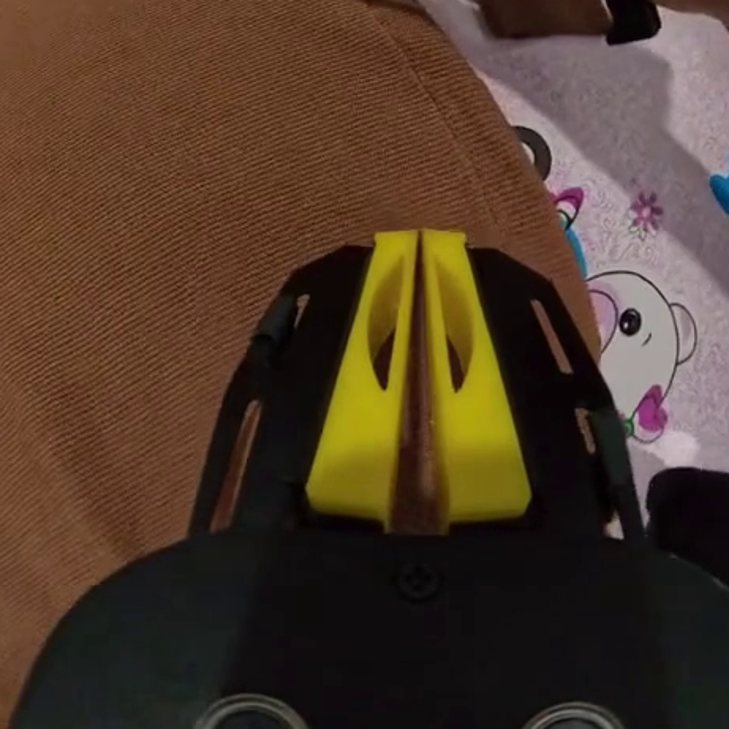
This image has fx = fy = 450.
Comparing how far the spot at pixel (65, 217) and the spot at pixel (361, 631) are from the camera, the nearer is the spot at pixel (361, 631).
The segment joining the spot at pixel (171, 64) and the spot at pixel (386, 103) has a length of 0.111m.
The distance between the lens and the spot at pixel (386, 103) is 0.180m.
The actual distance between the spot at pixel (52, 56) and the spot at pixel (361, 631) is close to 0.281m.
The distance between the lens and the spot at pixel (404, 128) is 0.181m.
